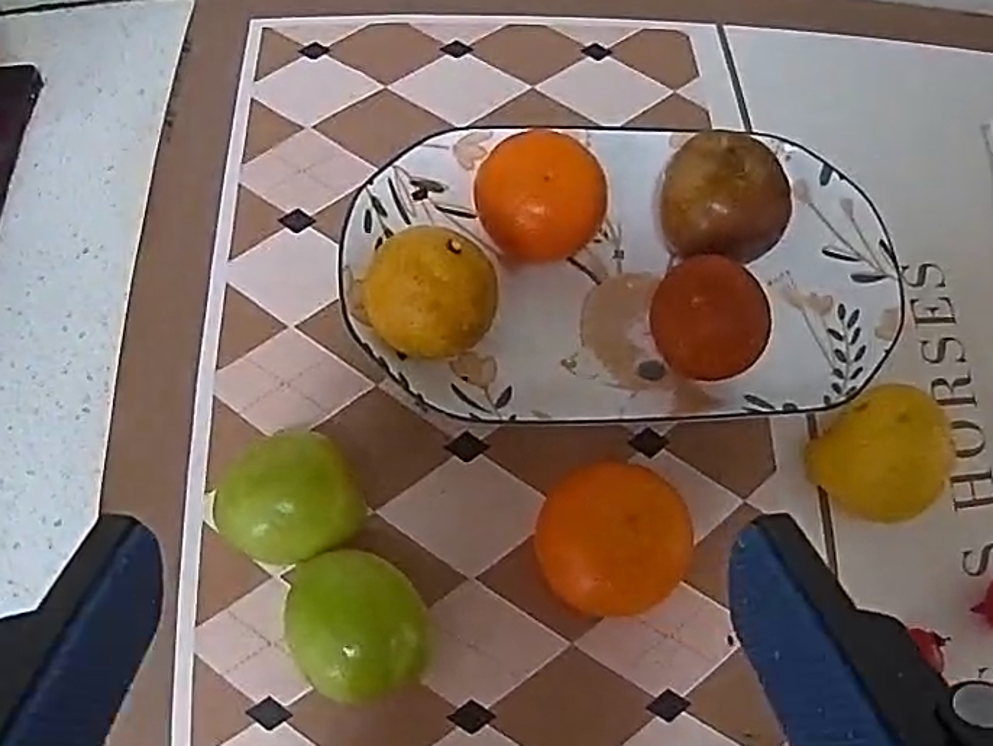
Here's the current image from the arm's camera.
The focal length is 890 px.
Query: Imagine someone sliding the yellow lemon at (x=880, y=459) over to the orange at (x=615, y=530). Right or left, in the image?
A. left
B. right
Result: A
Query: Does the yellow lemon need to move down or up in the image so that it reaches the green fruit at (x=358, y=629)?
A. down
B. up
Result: A
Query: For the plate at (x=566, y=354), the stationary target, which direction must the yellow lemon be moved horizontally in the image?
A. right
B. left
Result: B
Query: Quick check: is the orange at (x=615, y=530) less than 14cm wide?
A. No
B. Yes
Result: B
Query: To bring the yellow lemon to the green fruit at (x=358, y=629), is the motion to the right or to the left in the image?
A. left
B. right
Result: A
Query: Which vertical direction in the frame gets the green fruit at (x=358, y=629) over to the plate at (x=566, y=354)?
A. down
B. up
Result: B
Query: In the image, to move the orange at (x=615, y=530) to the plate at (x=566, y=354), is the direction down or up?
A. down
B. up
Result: B
